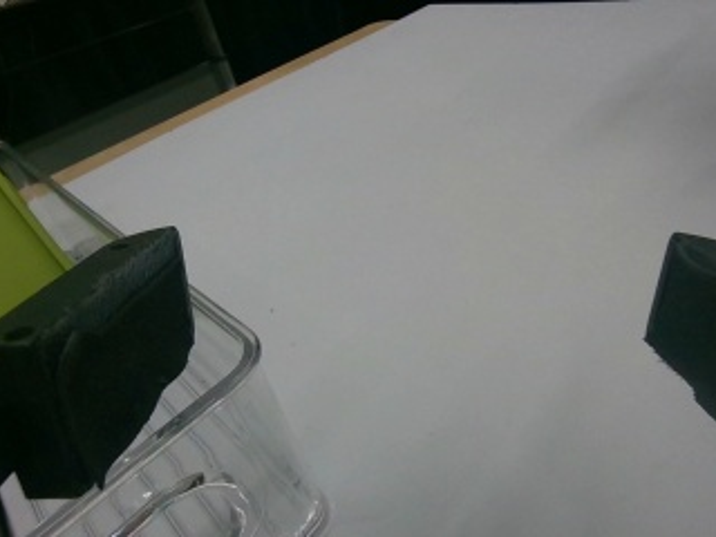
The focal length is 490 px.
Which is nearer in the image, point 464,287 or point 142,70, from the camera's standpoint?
point 464,287

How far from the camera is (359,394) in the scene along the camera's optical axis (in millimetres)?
181

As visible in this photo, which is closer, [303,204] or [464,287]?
[464,287]

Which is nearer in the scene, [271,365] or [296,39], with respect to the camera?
[271,365]

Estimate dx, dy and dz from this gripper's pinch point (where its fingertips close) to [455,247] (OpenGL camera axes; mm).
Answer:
(32, 13, -127)

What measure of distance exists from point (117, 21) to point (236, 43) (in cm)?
67.7

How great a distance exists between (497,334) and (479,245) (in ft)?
0.197

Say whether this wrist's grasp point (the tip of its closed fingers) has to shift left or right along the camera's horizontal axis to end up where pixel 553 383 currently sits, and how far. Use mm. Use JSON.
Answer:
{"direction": "right", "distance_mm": 53}

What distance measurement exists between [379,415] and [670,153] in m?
0.227

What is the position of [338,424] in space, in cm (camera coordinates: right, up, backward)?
(-0.6, -5.5, -17.3)

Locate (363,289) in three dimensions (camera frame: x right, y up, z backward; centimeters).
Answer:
(0.3, -1.0, -22.6)

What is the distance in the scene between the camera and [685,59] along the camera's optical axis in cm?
36.5

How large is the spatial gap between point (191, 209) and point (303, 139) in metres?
0.105

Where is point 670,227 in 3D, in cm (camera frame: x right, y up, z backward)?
(14.5, 1.9, -21.7)

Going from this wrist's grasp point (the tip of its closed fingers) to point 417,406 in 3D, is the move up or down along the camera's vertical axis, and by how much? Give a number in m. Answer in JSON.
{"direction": "down", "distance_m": 0.047}

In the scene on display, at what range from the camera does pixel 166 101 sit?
1.746 meters

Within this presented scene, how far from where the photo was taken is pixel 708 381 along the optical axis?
74 mm

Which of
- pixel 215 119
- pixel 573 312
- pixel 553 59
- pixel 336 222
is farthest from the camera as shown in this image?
pixel 215 119

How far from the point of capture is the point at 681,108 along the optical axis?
0.305 m

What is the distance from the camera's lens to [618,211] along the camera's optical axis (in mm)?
234

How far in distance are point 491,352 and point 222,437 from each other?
0.101m

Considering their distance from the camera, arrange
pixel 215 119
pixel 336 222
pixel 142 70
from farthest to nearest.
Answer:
pixel 142 70
pixel 215 119
pixel 336 222

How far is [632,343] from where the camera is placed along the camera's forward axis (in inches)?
6.81

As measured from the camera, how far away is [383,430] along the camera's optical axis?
16.7cm

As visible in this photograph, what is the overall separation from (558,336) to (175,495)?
146mm

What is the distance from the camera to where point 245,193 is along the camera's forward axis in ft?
1.074

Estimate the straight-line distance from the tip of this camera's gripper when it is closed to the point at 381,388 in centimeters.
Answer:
8.3
